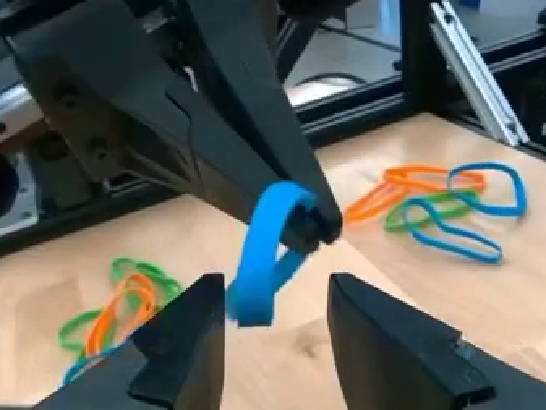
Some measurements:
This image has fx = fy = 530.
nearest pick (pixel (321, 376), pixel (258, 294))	pixel (258, 294)
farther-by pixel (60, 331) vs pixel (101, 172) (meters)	0.177
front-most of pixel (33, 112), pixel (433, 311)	pixel (33, 112)
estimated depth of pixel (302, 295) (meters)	0.336
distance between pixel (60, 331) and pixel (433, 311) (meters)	0.232
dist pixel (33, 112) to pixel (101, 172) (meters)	0.025
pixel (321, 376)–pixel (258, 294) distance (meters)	0.201
